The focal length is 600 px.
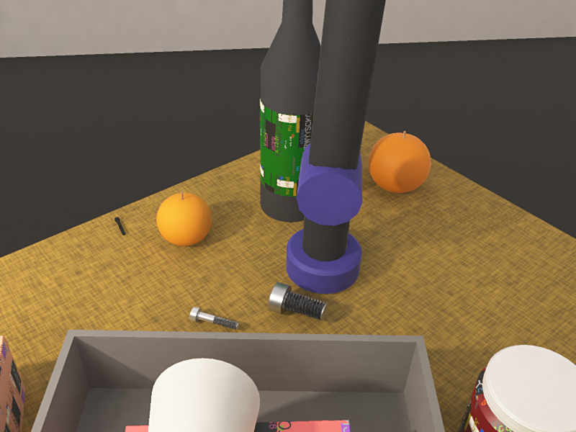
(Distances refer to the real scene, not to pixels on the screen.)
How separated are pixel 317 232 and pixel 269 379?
0.520 feet

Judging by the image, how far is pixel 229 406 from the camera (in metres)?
0.412

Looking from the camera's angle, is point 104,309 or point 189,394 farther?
point 104,309

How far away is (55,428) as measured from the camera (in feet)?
1.520

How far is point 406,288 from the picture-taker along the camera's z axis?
0.661m

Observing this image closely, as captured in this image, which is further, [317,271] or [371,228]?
[371,228]

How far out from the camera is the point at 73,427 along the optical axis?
505mm

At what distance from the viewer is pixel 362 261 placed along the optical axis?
692mm

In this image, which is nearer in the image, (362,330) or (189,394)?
(189,394)

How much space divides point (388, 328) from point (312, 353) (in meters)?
0.128

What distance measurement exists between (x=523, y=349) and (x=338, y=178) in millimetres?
215

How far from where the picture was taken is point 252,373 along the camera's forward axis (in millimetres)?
533

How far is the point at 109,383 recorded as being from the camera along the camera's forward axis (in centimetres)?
54.2

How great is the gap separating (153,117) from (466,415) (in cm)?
230.1

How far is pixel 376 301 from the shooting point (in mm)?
644

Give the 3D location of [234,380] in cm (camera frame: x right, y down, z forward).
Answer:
(-3.8, 11.8, 43.1)

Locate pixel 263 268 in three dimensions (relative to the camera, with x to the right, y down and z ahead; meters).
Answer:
(-0.028, 0.060, 0.678)
